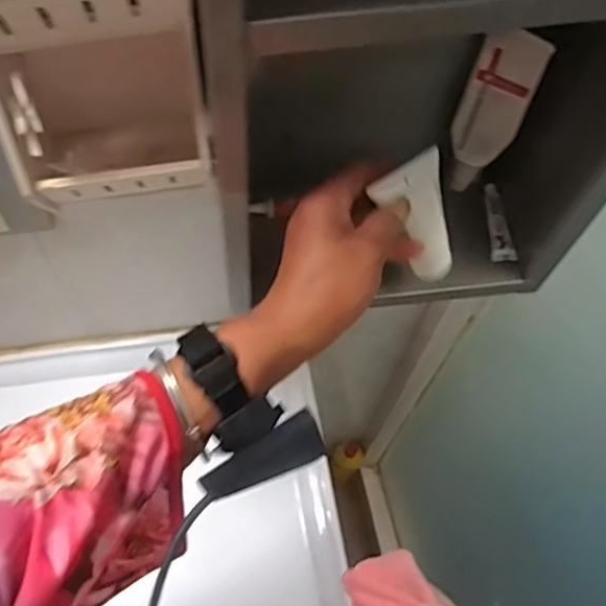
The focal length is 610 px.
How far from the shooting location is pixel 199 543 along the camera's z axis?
0.597 metres

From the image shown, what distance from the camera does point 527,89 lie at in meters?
0.460

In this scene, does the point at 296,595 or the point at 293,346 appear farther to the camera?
the point at 296,595

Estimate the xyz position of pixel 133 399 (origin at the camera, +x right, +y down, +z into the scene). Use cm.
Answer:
(-8.9, 5.1, 30.7)

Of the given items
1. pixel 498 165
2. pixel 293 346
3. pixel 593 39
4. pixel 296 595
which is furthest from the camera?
pixel 296 595

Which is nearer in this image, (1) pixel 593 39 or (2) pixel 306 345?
(2) pixel 306 345

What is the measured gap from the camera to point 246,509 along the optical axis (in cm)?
62.0

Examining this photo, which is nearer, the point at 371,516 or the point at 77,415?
the point at 77,415

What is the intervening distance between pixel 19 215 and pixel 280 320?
0.296 m

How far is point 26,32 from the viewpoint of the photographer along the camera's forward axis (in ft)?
0.983

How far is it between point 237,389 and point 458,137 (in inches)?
11.39

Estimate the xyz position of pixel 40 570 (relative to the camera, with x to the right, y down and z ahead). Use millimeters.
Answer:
(-122, 124, 258)

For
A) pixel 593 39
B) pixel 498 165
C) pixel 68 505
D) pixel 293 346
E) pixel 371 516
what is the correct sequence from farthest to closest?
pixel 371 516
pixel 498 165
pixel 593 39
pixel 293 346
pixel 68 505

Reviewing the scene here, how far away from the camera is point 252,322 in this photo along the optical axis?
1.136 feet

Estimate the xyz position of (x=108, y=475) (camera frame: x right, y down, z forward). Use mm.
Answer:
(-96, 86, 285)

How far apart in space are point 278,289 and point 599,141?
0.775ft

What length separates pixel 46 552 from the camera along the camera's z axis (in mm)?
260

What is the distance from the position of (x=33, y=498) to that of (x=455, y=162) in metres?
0.413

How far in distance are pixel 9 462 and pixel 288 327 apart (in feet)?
0.535

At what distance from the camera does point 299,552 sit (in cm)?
62.0

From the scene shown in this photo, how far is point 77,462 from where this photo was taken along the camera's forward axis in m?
0.284

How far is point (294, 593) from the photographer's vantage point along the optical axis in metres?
0.605
